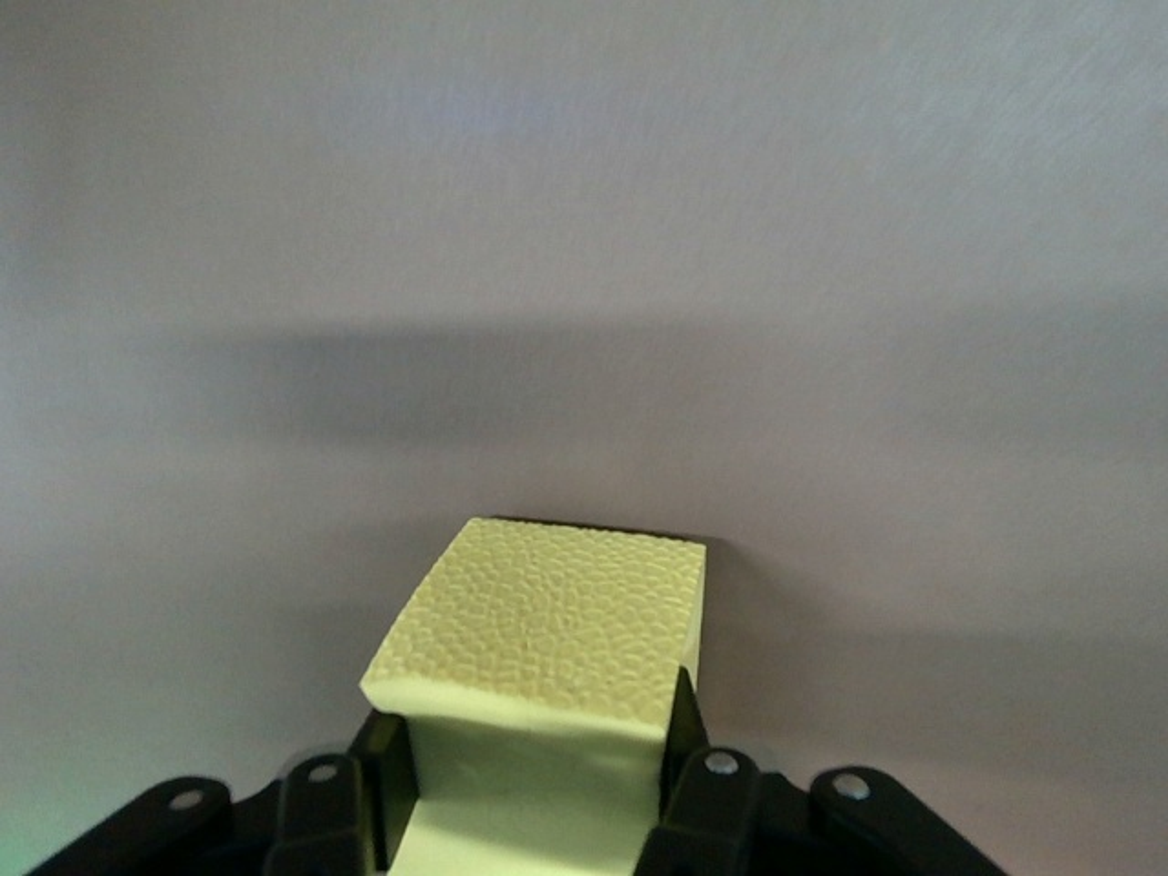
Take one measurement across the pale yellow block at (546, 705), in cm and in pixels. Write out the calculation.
True span ≈ 5.5 cm
Edge pixels: (363, 690), (668, 715)
Span in the image = sqrt((668 - 363)^2 + (715 - 690)^2) = 306 px
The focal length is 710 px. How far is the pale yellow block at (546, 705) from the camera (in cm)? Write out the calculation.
Depth = focal length * true span / span in the image = 710 * 5.5 / 306 = 12.8 cm
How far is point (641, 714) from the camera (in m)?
0.12
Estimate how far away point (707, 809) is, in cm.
10.1
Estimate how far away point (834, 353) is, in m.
0.16
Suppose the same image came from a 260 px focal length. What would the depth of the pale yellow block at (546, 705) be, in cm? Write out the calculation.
Depth = focal length * true span / span in the image = 260 * 5.5 / 306 = 4.7 cm
